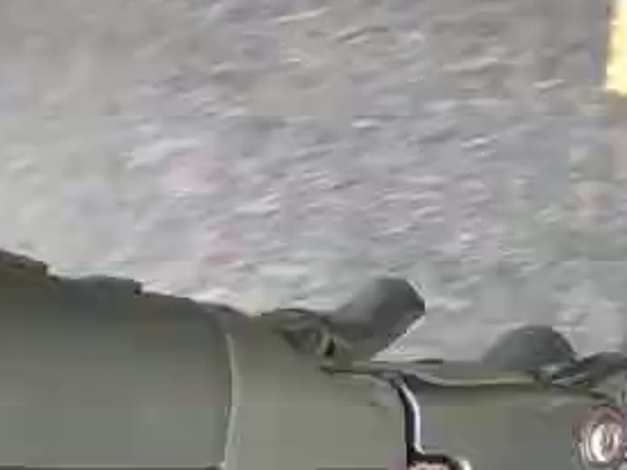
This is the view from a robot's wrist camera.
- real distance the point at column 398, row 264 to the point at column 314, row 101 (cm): 18.9
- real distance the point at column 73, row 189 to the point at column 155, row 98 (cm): 16.7
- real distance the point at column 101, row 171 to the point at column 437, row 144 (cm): 48.2
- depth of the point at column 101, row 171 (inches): 46.1
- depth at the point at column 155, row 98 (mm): 1108
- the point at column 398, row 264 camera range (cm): 84.7
